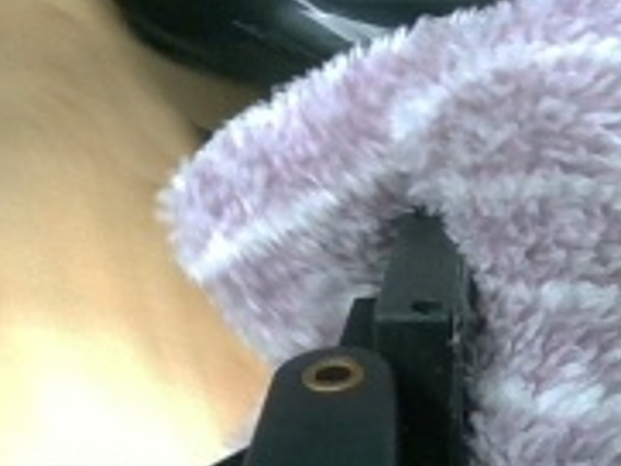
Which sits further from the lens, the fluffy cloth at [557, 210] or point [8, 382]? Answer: It would be point [8, 382].
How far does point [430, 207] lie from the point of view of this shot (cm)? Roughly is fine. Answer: Around 10 cm.
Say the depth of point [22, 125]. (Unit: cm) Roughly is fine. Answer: The camera is 26 cm from point [22, 125].
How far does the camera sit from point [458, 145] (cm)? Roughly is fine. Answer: Around 9 cm.
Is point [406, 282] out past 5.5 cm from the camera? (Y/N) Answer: Y
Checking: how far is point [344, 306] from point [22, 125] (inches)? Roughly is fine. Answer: approx 7 in
